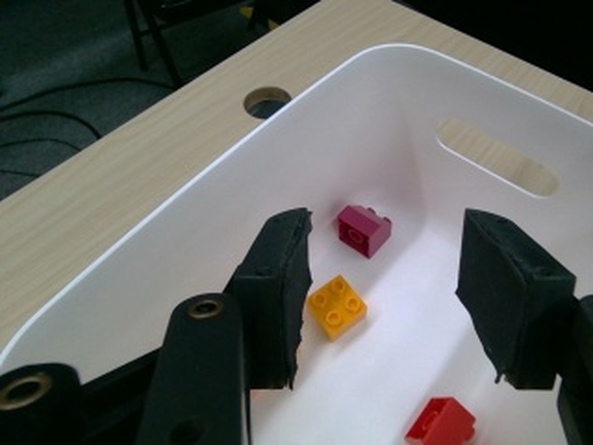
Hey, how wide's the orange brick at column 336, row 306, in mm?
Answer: Just about 33 mm.
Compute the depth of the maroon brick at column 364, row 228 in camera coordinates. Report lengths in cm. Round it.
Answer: The depth is 30 cm.
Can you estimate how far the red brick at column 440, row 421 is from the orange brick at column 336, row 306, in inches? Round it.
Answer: ~4 in
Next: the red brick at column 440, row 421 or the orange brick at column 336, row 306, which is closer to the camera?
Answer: The red brick is closest.
